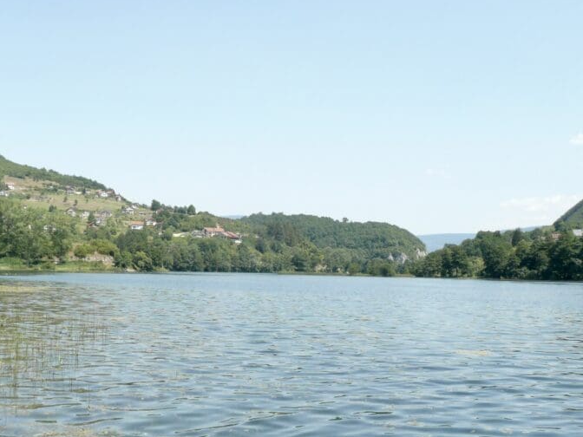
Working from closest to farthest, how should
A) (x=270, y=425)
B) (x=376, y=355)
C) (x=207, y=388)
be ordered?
(x=270, y=425) < (x=207, y=388) < (x=376, y=355)

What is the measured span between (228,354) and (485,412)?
1254 cm

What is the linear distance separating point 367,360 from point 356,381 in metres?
5.09

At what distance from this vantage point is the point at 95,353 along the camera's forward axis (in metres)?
25.5

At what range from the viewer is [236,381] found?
802 inches

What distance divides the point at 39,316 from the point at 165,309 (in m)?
13.7

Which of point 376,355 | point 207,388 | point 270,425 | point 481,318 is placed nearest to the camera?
point 270,425

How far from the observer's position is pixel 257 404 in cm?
1712

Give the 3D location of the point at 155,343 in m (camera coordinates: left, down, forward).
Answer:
(6.80, 6.28, 29.34)

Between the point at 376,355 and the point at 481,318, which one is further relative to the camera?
the point at 481,318

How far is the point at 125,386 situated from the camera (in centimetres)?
1898

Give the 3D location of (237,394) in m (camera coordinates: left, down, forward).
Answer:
(1.68, 5.48, 18.30)

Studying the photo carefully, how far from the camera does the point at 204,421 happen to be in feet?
49.2

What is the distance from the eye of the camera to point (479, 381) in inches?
873

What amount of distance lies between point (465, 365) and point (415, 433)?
1185cm

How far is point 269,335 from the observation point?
3437 cm

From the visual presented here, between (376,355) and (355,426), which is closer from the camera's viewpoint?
(355,426)

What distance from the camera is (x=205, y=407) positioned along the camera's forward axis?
16505 mm

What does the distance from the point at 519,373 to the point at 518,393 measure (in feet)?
13.8

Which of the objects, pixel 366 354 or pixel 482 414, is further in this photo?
pixel 366 354

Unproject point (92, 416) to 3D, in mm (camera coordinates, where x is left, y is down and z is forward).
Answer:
(5133, 5114, 14860)

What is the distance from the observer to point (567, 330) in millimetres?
41974

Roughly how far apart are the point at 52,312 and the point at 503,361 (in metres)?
30.7
